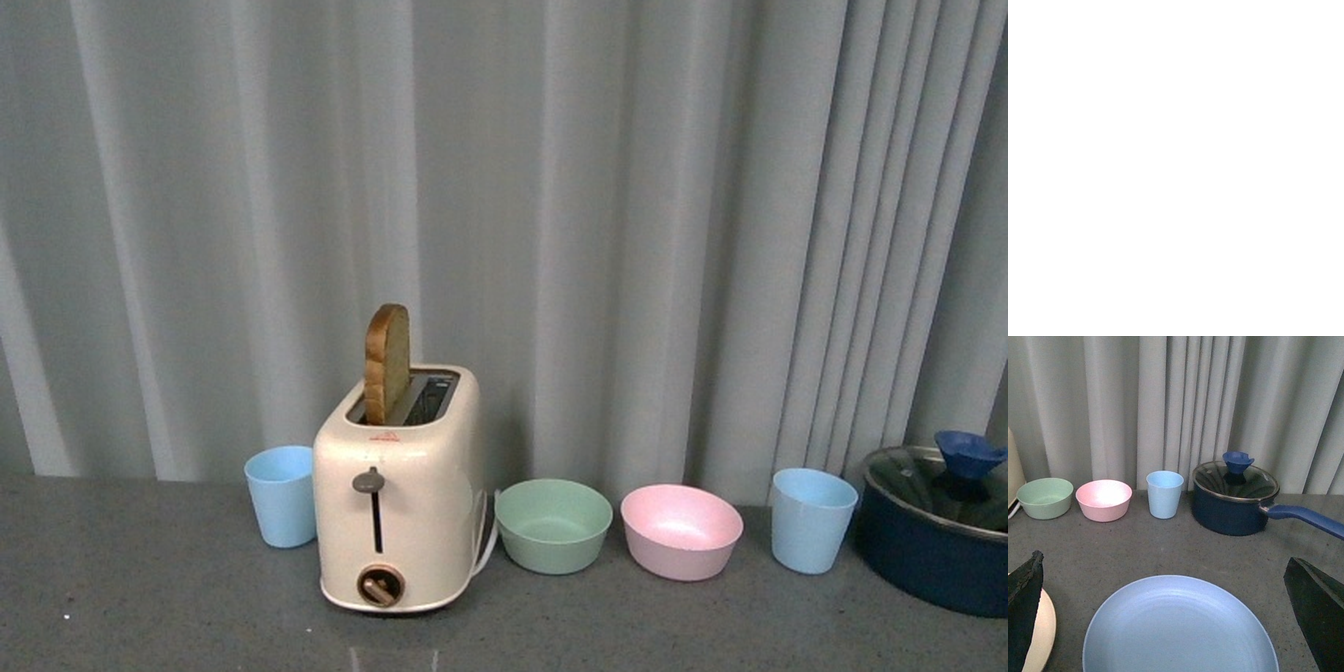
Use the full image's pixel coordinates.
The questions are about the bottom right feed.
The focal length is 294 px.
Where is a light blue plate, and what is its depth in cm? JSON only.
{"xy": [1180, 629], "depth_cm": 38.2}
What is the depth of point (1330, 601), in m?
0.079
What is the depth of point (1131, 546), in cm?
53.5
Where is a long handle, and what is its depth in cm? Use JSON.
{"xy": [1317, 523], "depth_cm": 45.1}
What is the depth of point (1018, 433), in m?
0.683
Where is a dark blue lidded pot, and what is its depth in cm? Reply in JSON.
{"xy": [1234, 497], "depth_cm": 52.0}
